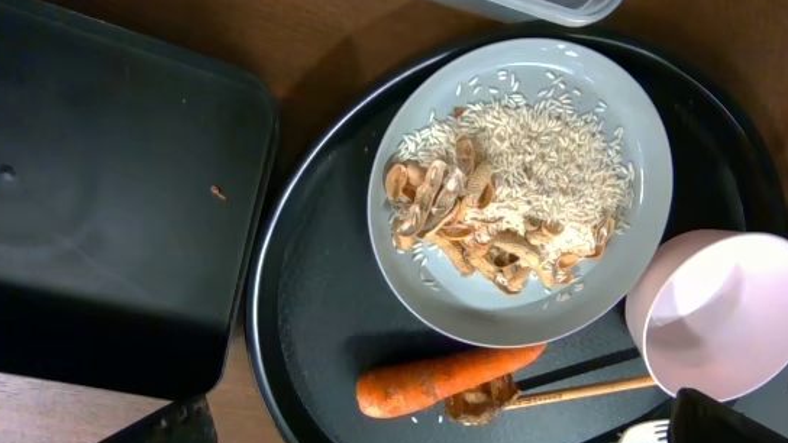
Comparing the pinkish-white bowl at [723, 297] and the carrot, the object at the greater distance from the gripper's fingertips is the pinkish-white bowl.
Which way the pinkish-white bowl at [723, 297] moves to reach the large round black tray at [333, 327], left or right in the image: left.
